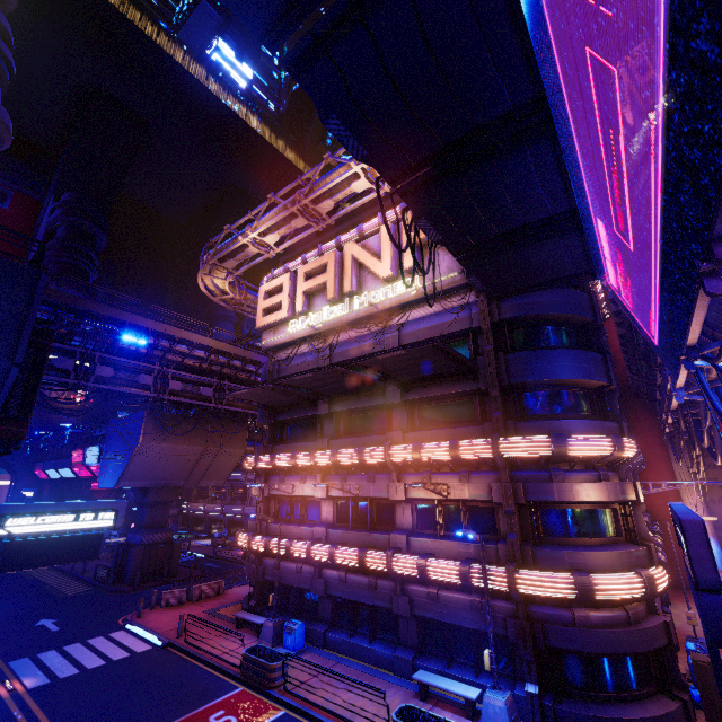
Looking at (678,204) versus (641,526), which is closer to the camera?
(678,204)

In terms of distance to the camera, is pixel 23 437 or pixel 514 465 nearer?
pixel 23 437

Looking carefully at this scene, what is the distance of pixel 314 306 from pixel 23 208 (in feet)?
221

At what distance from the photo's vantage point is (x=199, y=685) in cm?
1498

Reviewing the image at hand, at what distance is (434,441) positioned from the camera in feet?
55.5

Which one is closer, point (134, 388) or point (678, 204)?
point (678, 204)

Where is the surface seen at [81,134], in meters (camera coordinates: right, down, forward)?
(-45.66, -36.99, 59.03)

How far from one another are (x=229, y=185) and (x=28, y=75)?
32205mm

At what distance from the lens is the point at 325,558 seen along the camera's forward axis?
1809 cm

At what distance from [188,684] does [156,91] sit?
79.4m

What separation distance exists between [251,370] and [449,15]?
30889mm

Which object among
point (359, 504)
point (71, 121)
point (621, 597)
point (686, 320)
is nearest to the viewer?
point (686, 320)

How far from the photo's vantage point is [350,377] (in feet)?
56.9

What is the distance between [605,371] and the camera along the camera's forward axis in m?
15.8

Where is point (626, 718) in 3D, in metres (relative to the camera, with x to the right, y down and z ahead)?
(8.39, 11.27, 11.40)

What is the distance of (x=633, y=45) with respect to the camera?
12.3 ft

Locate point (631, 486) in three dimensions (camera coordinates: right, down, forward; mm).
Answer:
(10677, 4971, 14266)

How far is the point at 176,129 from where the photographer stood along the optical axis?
6506 centimetres

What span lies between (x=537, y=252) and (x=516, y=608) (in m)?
13.0

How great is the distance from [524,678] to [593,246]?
15.1 meters

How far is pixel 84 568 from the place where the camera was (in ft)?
107

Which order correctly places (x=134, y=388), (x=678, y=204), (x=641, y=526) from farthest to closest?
(x=134, y=388) → (x=641, y=526) → (x=678, y=204)

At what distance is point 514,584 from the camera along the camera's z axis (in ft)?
42.1
